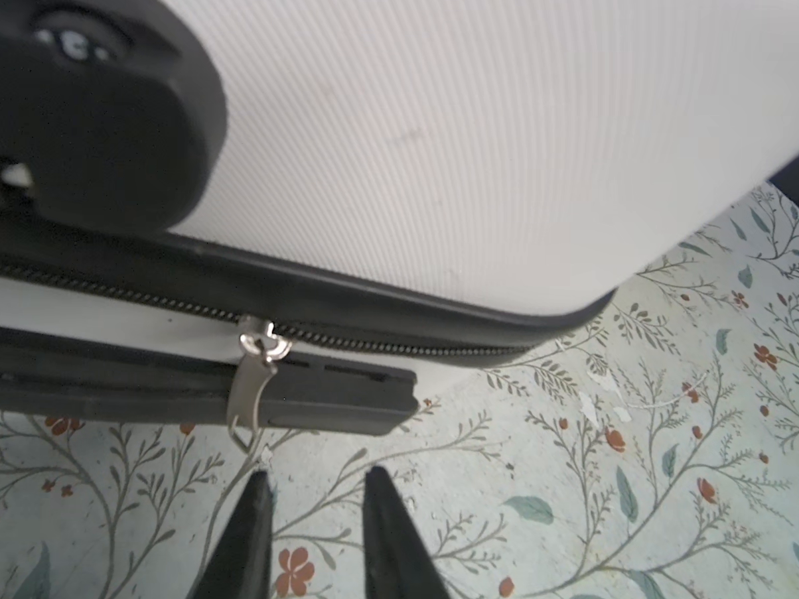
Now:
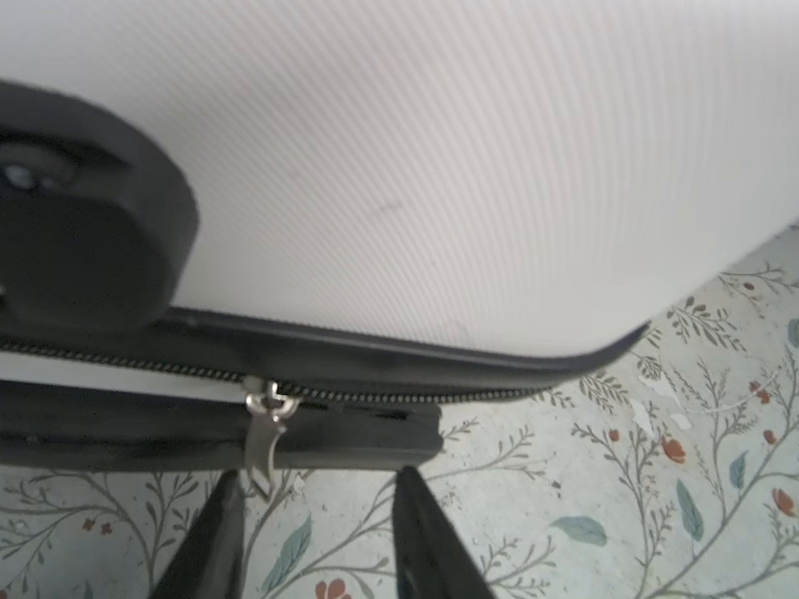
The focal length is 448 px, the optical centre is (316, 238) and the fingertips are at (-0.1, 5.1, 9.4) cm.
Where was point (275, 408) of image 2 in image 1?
[268, 349]
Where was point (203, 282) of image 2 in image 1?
[215, 210]
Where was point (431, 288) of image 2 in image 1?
[433, 231]
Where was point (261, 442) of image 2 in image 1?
[248, 388]
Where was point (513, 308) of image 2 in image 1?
[502, 255]
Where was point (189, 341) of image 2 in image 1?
[191, 273]
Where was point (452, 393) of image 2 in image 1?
[437, 347]
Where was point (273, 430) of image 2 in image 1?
[264, 373]
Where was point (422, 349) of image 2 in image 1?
[415, 297]
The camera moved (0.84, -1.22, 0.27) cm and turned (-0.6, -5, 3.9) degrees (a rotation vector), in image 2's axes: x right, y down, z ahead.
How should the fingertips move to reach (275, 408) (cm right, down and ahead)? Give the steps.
Same point in image 1: (268, 349)
Lens distortion: small
With the camera's turn undone = (268, 349) rotated by (0.6, 5, -3.9) degrees = (315, 345)
Shift in y = 345 - 408 = -63 px
Pixels from centre = 345 - 238 = 107 px
Depth = (focal length * move down - pixels from centre * move ahead) / shift = (448 * (-1.22) - 107 * 0.27) / (-63) = (-546.56 - 28.89) / (-63) = -575.45 / (-63) = 9.1 cm
Right of the camera ~ -0.9 cm
Down from the camera ~ 3.2 cm
From the fingertips = (right, down, depth) - fingertips = (-0.9, 3.2, 9.1) - (-0.1, 5.1, 9.4) = (-0.8, -1.9, -0.3) cm
Between the fingers? maybe
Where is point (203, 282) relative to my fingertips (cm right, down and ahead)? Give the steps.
Same point in image 1: (215, 210)
Lens distortion: small
With the camera's turn undone = (215, 210) rotated by (0.6, 5, -3.9) degrees = (254, 211)
Shift in y = 211 - 282 = -71 px
Pixels from centre = 211 - 238 = -27 px
Depth = (focal length * move down - pixels from centre * move ahead) / shift = (448 * (-1.22) - (-27) * 0.27) / (-71) = (-546.56 - (-7.29)) / (-71) = -539.27 / (-71) = 7.6 cm
Right of the camera = (x - centre x) * depth / focal length = (203 - 316) * 7.6 / 448 = -1.9 cm
Down from the camera = (y - centre y) * depth / focal length = (282 - 238) * 7.6 / 448 = 0.7 cm
From the fingertips = (right, down, depth) - fingertips = (-1.9, 0.7, 7.6) - (-0.1, 5.1, 9.4) = (-1.8, -4.4, -1.8) cm
Between the fingers? no
